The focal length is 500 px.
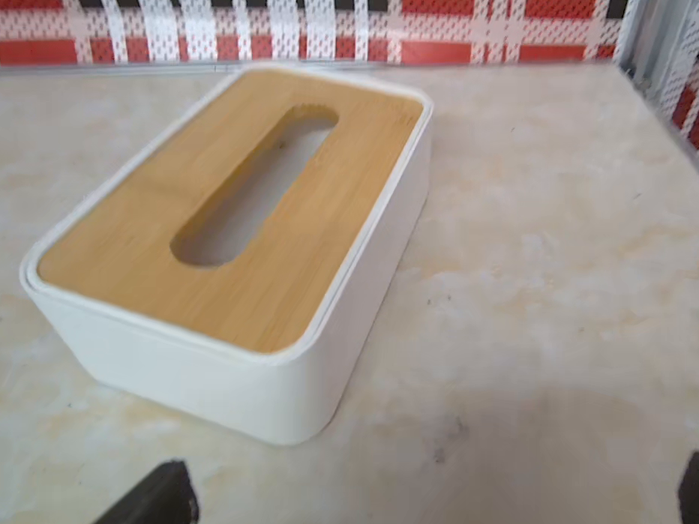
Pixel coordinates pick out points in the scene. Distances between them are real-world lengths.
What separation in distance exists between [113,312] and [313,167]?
3.98 inches

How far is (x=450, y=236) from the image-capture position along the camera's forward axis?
11.55 inches

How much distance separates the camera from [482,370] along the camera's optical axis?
0.777ft

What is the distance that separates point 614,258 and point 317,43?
0.331 m

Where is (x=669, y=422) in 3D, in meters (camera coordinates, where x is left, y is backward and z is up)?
(-0.144, -0.214, -0.067)

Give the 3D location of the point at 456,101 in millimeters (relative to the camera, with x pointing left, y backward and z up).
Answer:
(-88, -388, 121)

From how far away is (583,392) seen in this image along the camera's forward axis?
0.226m

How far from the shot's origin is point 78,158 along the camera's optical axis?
1.186 ft

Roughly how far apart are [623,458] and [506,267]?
105 mm

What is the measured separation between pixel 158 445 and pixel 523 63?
421 millimetres

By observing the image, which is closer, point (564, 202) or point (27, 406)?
point (27, 406)

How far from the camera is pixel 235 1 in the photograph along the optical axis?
0.456 metres

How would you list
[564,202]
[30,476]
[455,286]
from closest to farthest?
[30,476]
[455,286]
[564,202]

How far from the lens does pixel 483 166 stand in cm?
33.5

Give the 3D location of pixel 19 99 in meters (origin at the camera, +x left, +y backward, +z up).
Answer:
(0.245, -0.414, 0.118)

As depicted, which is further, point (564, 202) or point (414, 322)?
point (564, 202)

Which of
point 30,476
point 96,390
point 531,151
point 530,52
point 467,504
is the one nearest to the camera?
point 467,504

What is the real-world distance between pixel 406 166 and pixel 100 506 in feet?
0.585

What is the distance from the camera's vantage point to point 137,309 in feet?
0.649

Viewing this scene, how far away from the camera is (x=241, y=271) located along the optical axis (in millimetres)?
206

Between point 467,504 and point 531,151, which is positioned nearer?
point 467,504

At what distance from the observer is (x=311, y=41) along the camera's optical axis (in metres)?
0.472

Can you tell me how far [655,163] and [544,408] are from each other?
207 mm
